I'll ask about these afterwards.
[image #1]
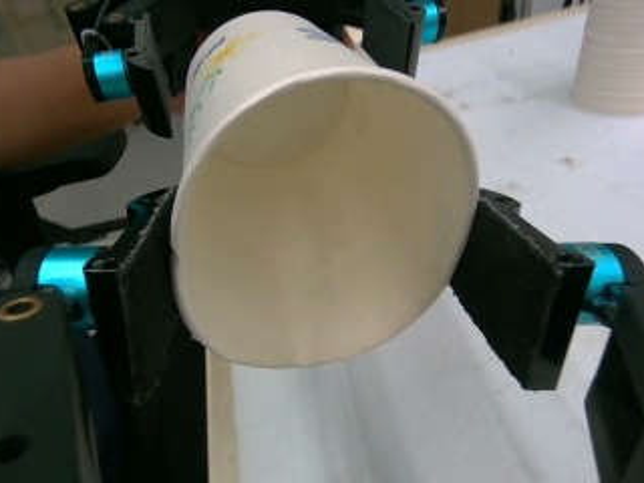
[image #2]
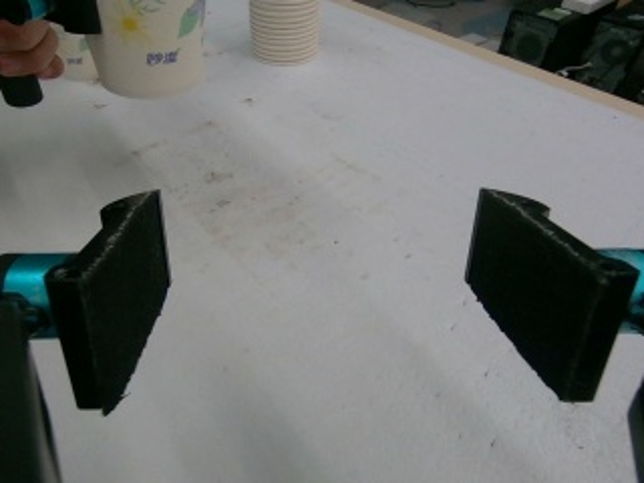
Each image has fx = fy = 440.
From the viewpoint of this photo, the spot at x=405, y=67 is forty-six centimetres away.
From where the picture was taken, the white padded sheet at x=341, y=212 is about thirty centimetres away.
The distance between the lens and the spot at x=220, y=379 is twenty-one centimetres.
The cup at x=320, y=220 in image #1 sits thirteen centimetres from the camera.
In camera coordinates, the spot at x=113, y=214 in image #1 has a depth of one hundred sixty centimetres.
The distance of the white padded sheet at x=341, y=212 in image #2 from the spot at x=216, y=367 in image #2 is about thirteen centimetres.
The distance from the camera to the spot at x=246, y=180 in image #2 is thirty-two centimetres.
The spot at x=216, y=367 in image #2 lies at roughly twenty-one centimetres from the camera.
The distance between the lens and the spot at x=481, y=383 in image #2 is twenty-two centimetres.
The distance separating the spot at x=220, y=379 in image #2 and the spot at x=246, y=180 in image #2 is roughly sixteen centimetres.
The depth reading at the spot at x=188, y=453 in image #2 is eighteen centimetres.
